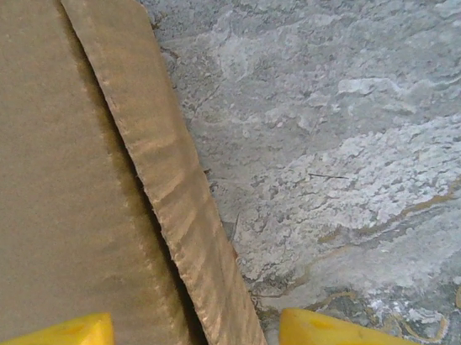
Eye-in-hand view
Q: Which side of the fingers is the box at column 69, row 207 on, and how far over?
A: Left by 3.9 centimetres.
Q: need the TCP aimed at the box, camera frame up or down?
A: Up.
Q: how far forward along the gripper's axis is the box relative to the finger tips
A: ~2.0 centimetres.
